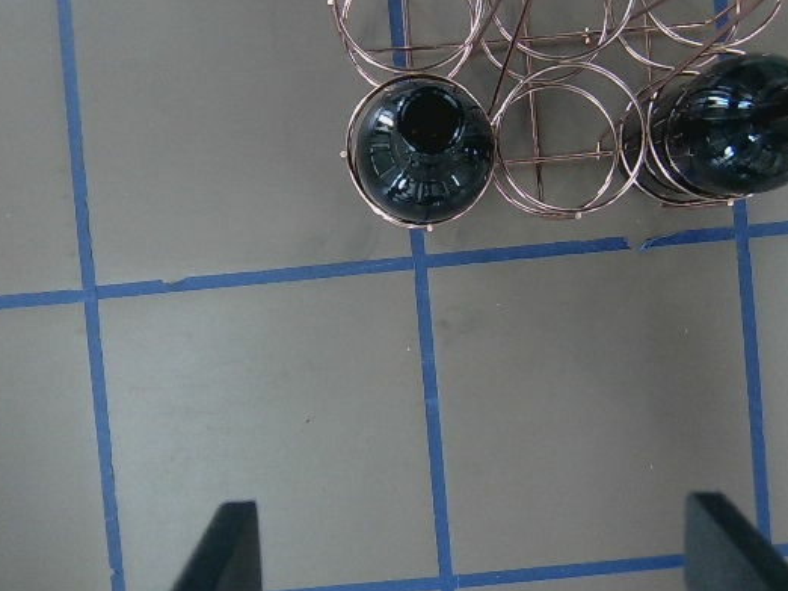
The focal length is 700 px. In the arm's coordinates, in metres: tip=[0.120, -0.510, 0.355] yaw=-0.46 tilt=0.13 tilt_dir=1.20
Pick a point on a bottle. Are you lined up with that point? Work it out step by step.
Bottle: pixel (423, 141)
Going straight down, the gripper lands at: (440, 349)
Gap right in the picture ≈ -0.009 m
Gap up in the picture ≈ 0.104 m
Picture right, in the arm's axes = (cos(yaw), sin(yaw)) = (cos(-0.46), sin(-0.46)) = (0.896, -0.444)
Picture up, in the arm's axes = (-sin(yaw), cos(yaw)) = (0.444, 0.896)
Move = gap right × picture right + gap up × picture up = -0.009 × (0.896, -0.444) + 0.104 × (0.444, 0.896) = (0.038, 0.097) m
Target = tip + move = (0.120, -0.510) + (0.038, 0.097) = (0.158, -0.413) m
Distance to move = √(0.038² + 0.097²) = 0.104 m
Lined up (within 0.02 m)? 0.104 ≥ 0.02, so no
